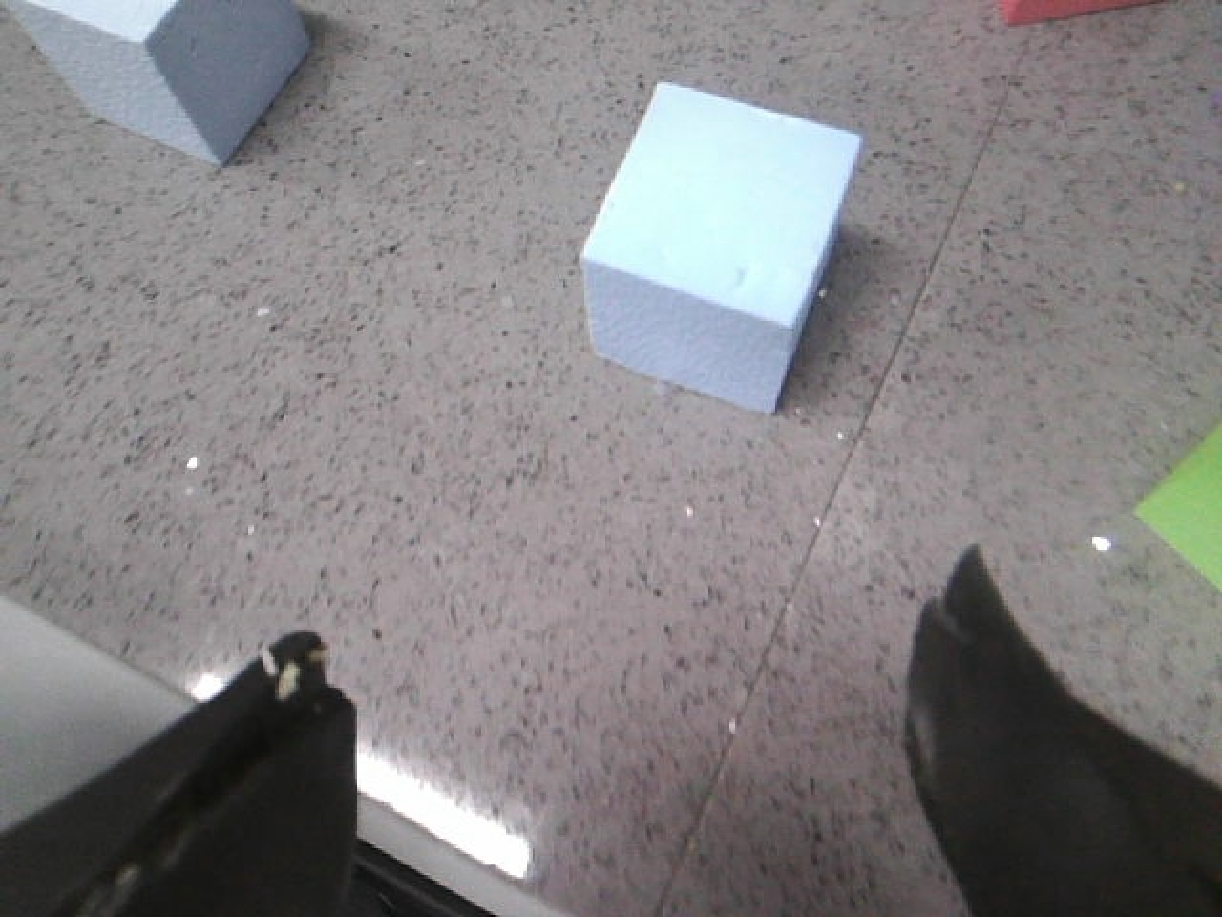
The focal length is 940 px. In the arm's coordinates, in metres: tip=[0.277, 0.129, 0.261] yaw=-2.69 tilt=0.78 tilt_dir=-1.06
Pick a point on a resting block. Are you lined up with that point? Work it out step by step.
Resting block: at (188, 71)
Going straight down, the gripper lands at: (664, 784)
Error right in the picture ~ -0.142 m
Error up in the picture ~ 0.213 m
Picture right, in the arm's axes = (cos(yaw), sin(yaw)) = (cos(-2.69), sin(-2.69)) = (-0.900, -0.436)
Picture up, in the arm's axes = (-sin(yaw), cos(yaw)) = (0.436, -0.900)
Move = error right * picture right + error up * picture up = -0.142 * (-0.900, -0.436) + 0.213 * (0.436, -0.900) = (0.221, -0.130) m
Target = tip + move = (0.277, 0.129) + (0.221, -0.130) = (0.498, -0.001) m
Distance to move = sqrt(0.221**2 + (-0.130)**2) = 0.256 m
Lined up (within 0.02 m)? 0.256 >= 0.02, so no
